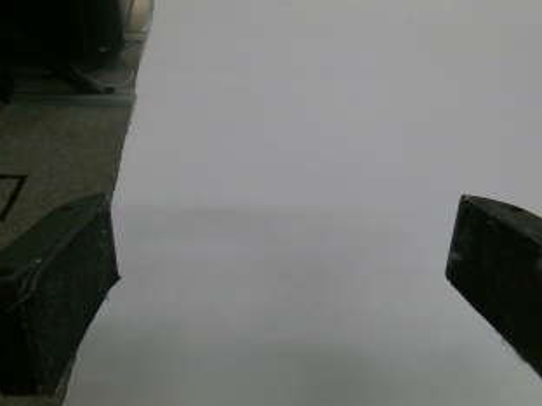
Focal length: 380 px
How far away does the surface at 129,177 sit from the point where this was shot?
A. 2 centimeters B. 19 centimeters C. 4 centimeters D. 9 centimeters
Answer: B
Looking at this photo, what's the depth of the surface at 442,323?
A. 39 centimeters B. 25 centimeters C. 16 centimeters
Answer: C
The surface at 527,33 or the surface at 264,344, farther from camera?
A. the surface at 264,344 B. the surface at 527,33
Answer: B
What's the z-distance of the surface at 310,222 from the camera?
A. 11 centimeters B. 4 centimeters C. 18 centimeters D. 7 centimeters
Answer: C
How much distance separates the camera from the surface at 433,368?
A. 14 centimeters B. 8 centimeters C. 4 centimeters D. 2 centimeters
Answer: A
